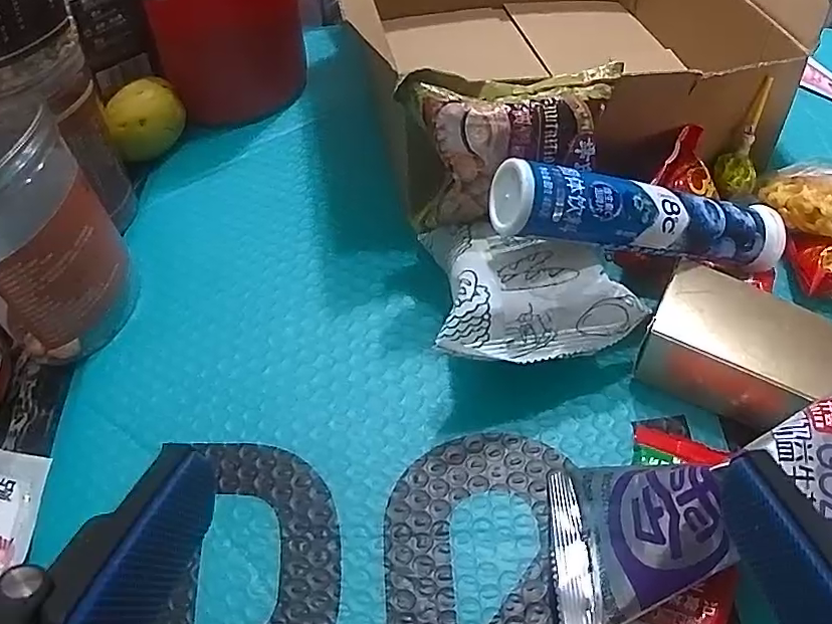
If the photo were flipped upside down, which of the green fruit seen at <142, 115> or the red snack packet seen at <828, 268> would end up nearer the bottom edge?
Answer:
The green fruit
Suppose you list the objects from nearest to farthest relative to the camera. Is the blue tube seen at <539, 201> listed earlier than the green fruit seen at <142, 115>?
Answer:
Yes
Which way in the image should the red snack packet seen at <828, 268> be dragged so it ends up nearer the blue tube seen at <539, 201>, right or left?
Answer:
Left
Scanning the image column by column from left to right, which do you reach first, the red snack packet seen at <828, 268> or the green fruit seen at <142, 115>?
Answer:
The green fruit
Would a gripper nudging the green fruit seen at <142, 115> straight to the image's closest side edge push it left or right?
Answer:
Left
